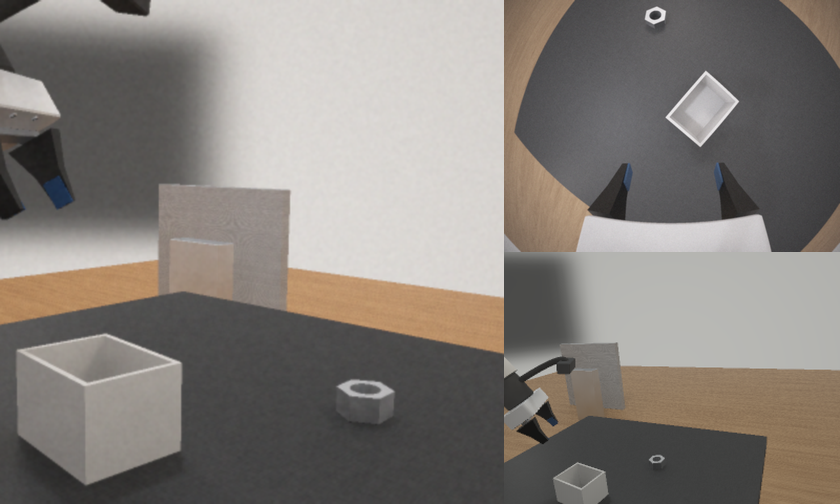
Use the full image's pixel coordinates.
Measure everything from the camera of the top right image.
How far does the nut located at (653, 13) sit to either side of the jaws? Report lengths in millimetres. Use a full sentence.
The arm's lateral step to align the jaws with the nut located at (653, 13) is 38 millimetres left.
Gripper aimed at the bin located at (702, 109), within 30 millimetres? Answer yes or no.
No
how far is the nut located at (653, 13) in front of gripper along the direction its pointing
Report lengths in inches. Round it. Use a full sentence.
Only counting the approach direction, the nut located at (653, 13) is forward of the fingertip plane by 10 inches.
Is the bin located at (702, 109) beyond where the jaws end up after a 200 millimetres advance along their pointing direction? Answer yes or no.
No
